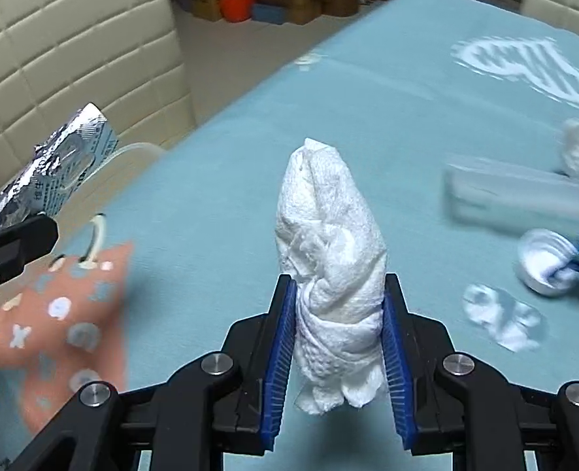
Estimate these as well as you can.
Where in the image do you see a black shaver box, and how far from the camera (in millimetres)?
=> I can't answer that: there isn't a black shaver box in the photo.
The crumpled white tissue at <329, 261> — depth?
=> 105 mm.
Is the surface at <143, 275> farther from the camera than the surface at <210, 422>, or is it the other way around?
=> The surface at <143, 275>.
